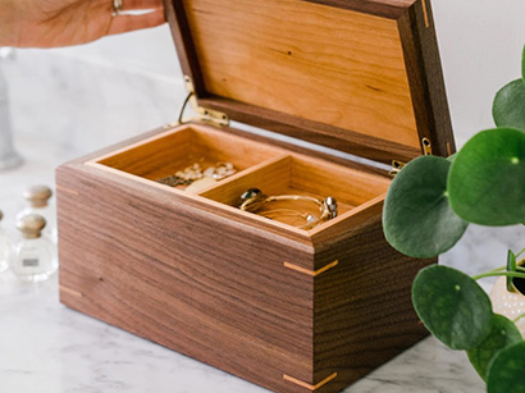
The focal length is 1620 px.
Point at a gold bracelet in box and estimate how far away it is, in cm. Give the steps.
Pixel: (290, 208)
Edges: (240, 202), (337, 213)
Apparent size = √((337 − 240)² + (213 − 202)²) = 98 px
True size ≈ 6.9 cm
Depth = focal length × true size ÷ apparent size = 1620 × 6.9 ÷ 98 = 114.1 cm
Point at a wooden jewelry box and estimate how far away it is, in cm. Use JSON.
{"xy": [237, 252], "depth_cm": 104.2}
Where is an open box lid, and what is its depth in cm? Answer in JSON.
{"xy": [309, 51], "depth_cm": 112.9}
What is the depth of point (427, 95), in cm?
105.1
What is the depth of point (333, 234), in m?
1.022
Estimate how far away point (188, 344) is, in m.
1.098
